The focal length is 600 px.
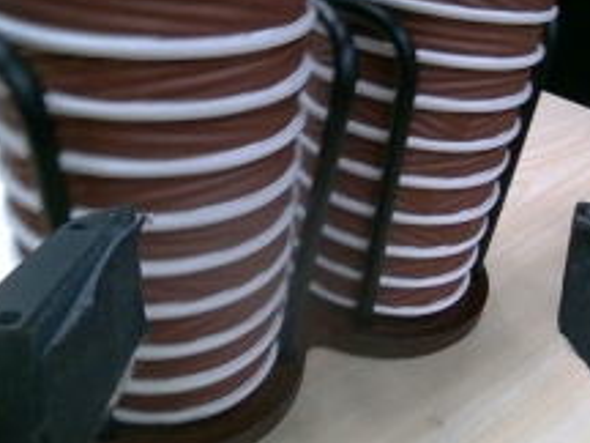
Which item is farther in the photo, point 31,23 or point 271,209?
point 271,209

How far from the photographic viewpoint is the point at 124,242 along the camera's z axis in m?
0.09

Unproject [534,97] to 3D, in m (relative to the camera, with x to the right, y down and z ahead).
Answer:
(0.095, -0.050, 0.234)

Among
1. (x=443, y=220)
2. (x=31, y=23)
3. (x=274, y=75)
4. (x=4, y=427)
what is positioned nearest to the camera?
(x=4, y=427)

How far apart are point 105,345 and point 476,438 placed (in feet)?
0.54

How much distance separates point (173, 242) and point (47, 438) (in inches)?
3.24

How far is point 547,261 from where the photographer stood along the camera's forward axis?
0.31m

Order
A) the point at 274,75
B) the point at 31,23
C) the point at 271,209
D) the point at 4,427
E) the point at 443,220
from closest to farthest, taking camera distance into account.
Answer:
the point at 4,427
the point at 31,23
the point at 274,75
the point at 271,209
the point at 443,220

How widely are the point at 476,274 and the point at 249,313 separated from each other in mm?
132

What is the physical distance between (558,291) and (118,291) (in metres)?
0.25

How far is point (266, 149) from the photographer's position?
0.15m

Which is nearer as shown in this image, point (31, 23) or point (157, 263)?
point (31, 23)

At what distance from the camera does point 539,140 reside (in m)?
0.45

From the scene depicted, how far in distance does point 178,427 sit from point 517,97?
6.14 inches

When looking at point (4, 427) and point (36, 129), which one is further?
point (36, 129)

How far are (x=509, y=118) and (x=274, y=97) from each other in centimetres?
10.2

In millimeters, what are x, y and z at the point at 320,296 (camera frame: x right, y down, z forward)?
(10, 30, 240)

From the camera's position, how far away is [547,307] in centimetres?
27.6

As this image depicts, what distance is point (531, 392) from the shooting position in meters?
0.23

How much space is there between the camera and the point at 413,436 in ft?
0.68

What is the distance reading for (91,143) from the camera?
0.13 m

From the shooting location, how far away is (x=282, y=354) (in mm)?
213

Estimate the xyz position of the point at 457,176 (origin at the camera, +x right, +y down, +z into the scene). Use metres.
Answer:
(0.057, -0.016, 0.208)
